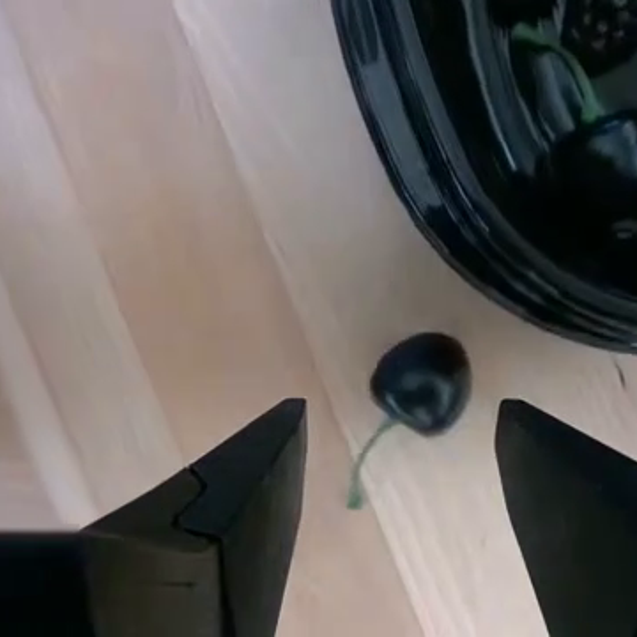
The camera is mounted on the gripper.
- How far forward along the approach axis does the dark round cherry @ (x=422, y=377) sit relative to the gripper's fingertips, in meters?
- Approx. 0.04 m.
